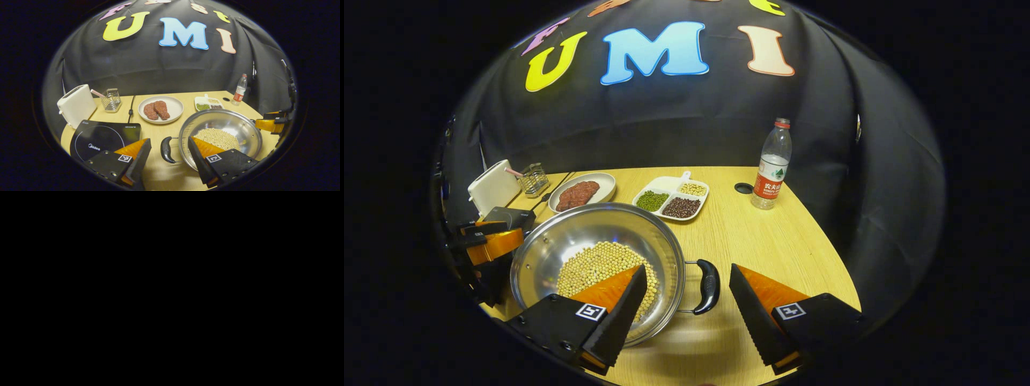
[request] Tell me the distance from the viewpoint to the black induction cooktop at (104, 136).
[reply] 18.3 centimetres
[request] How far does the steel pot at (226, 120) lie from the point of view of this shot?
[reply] 26.4 centimetres
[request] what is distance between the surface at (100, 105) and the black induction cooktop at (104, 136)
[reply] 35.8 centimetres
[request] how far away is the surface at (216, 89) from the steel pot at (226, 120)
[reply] 52.5 centimetres
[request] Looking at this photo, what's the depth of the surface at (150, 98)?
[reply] 45.7 centimetres
